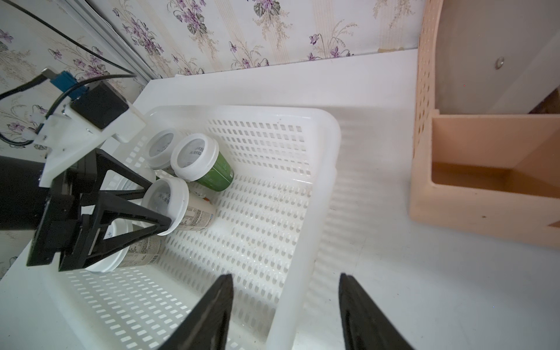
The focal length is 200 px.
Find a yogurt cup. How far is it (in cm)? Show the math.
Pixel: (168, 198)
Opposite edges: (161, 178), (191, 230)
Apparent size = sqrt((191 - 161)**2 + (230 - 178)**2) = 60 px
Real size ~ 8.0 cm
Distance = focal length * real size / apparent size = 200 * 8.0 / 60 = 26.7 cm
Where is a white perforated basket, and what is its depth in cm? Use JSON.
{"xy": [123, 309], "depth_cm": 21.5}
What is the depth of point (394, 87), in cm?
31.7
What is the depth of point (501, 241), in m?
0.19
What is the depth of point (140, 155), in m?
0.34
